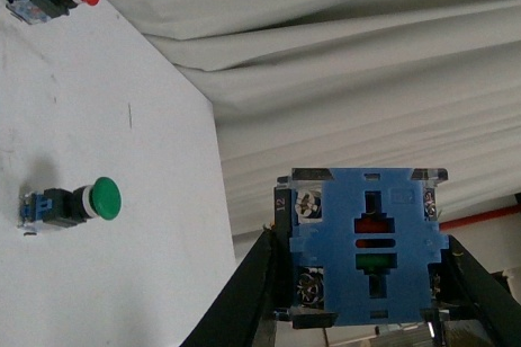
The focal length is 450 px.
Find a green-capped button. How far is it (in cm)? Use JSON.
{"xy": [105, 194], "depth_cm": 38.4}
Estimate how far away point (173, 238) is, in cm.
64.3
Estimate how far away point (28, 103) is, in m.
0.420
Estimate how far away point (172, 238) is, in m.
0.639
